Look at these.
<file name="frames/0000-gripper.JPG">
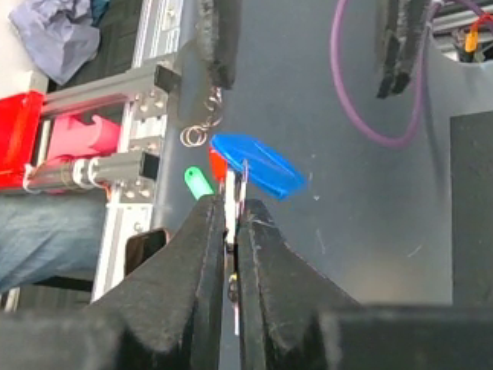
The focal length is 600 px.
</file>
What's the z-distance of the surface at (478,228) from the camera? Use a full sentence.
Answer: The range from the camera to the surface at (478,228) is 0.496 metres.
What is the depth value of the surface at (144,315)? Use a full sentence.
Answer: Relative to the camera, the surface at (144,315) sits at a depth of 0.077 metres.
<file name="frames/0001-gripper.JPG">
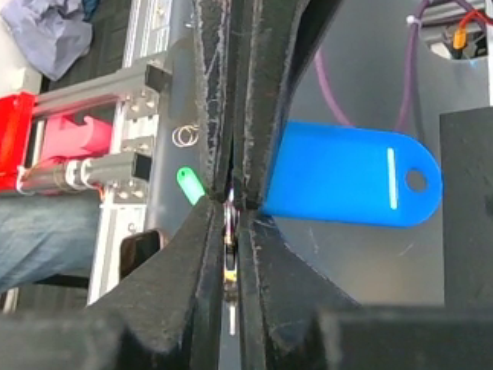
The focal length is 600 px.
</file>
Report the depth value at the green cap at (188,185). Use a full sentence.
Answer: Measured from the camera, the green cap at (188,185) is 0.696 metres away.
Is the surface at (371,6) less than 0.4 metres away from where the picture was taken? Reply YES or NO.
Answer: NO.
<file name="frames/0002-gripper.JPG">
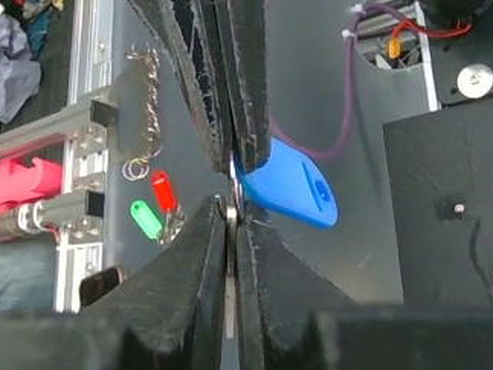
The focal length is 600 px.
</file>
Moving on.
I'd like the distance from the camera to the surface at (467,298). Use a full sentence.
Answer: From where the picture was taken, the surface at (467,298) is about 0.471 metres away.
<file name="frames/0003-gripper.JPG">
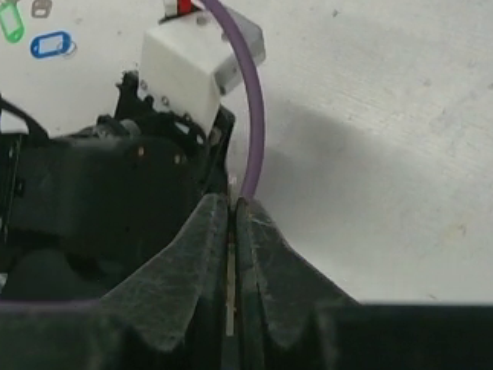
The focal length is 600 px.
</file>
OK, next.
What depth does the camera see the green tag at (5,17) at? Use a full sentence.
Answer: In camera coordinates, the green tag at (5,17) has a depth of 0.611 metres.
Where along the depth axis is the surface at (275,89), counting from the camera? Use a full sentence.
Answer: As far as I can tell, the surface at (275,89) is 0.481 metres from the camera.
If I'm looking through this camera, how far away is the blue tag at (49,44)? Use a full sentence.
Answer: The blue tag at (49,44) sits 0.581 metres from the camera.
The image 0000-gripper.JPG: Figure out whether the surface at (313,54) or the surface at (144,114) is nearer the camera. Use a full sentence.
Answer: Of the surface at (313,54) and the surface at (144,114), the one nearer the lens is the surface at (313,54).
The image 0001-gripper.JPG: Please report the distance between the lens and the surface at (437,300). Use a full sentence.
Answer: The distance between the camera and the surface at (437,300) comes out to 0.504 metres.
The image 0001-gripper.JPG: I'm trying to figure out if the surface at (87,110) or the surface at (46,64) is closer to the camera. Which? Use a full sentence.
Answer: Between the surface at (87,110) and the surface at (46,64), the one that comes first in depth is the surface at (87,110).
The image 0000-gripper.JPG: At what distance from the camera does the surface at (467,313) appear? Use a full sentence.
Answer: Measured from the camera, the surface at (467,313) is 0.035 metres away.
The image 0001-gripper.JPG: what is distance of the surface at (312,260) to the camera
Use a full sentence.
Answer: The z-distance from the camera to the surface at (312,260) is 0.584 metres.
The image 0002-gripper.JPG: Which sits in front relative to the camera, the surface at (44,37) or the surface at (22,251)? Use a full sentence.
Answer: Between the surface at (44,37) and the surface at (22,251), the lens is nearest to the surface at (22,251).
